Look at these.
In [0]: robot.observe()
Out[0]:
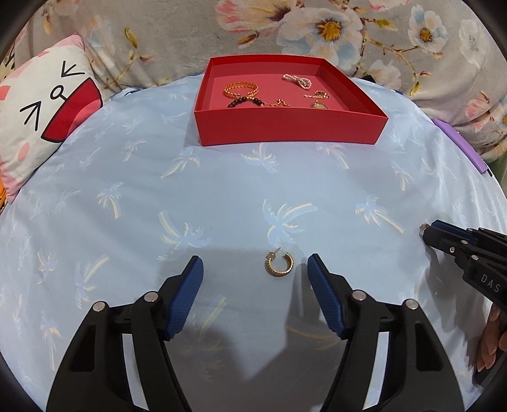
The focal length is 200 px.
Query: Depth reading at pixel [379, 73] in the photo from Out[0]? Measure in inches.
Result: 14.8 in
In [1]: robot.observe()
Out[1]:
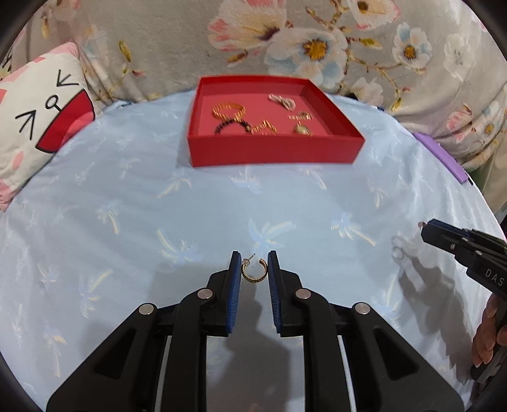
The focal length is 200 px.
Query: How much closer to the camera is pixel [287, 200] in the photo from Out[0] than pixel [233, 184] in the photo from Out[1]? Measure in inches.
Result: 2.2 in
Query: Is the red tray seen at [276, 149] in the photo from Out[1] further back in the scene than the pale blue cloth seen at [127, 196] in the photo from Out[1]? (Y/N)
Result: Y
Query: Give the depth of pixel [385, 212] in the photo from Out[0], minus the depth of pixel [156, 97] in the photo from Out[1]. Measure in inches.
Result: -10.6 in
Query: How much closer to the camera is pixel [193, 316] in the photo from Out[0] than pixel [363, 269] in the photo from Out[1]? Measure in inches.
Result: 2.1 in
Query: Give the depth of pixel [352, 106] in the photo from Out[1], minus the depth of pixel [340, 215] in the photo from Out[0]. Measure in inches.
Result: 10.0 in
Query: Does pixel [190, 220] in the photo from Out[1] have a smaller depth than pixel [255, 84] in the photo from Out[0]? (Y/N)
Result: Y
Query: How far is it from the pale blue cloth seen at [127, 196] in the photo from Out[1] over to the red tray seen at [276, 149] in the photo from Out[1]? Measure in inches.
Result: 7.5 in
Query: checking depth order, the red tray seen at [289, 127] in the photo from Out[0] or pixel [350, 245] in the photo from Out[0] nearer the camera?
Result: pixel [350, 245] in the photo from Out[0]
